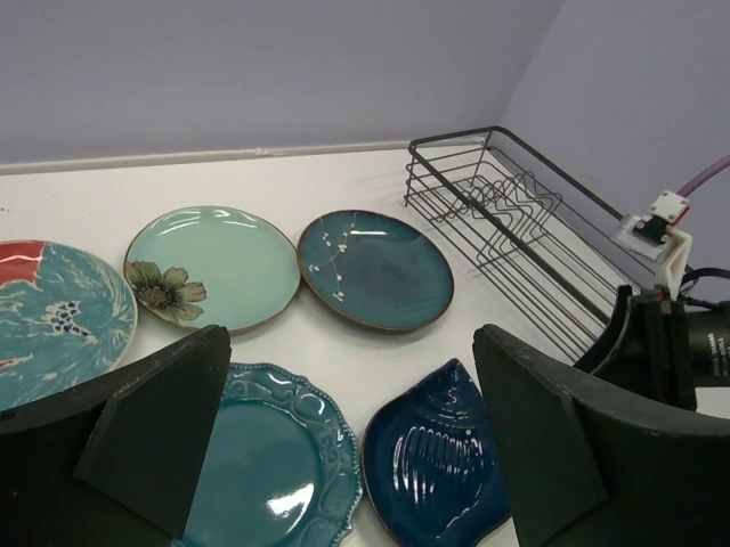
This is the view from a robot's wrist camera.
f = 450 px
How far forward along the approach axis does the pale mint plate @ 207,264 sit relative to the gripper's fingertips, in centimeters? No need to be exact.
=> 27
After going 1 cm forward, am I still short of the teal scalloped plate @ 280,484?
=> yes
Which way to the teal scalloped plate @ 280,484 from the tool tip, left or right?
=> left
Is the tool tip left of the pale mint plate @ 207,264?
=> no
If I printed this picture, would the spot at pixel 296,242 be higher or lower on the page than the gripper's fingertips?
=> higher
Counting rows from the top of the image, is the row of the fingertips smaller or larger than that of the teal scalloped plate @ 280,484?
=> smaller
